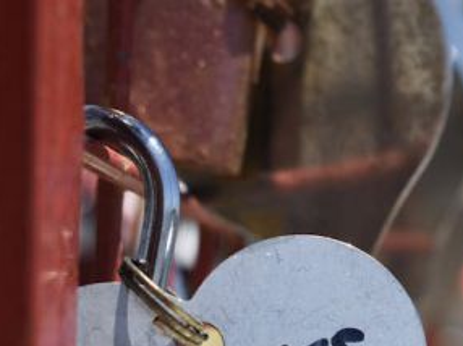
> how far away is the padlock shackle seen at (152, 180) from the camera in this shot
(in cm)
About 32.8 cm from the camera.
